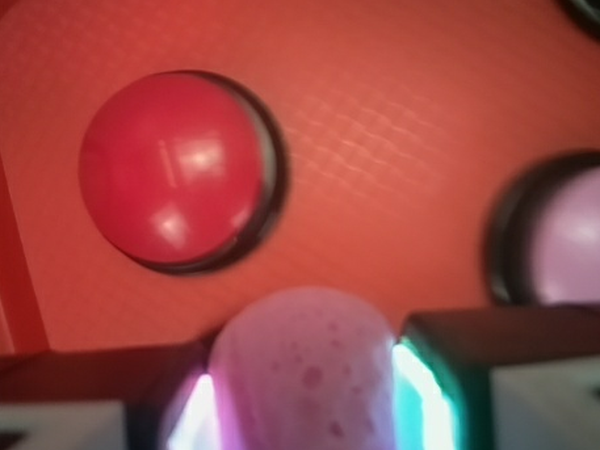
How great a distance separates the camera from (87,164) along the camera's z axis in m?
0.16

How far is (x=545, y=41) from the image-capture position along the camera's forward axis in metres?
0.18

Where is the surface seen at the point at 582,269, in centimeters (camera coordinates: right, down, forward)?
(10.4, 1.7, 15.3)

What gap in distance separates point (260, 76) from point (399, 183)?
0.08 meters

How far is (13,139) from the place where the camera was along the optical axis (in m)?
0.19

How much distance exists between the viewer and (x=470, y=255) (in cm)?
18.8

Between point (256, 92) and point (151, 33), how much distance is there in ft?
0.18

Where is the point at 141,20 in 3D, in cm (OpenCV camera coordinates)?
(-7.0, -9.0, 18.7)

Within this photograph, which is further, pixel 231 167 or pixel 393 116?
pixel 393 116

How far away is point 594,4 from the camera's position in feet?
0.56

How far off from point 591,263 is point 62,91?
0.23 metres

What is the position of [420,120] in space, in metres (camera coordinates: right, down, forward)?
(0.052, -0.046, 0.186)

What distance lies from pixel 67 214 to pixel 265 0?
0.425 feet

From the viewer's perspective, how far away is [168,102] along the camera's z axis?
0.15 m

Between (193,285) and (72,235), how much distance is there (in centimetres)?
6.0

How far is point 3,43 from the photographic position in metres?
0.19

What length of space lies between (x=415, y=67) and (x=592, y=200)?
89 millimetres

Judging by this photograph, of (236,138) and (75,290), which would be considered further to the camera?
(75,290)

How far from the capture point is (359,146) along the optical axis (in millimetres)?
187

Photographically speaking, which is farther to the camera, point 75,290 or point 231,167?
point 75,290

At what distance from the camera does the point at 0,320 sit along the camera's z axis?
183 millimetres
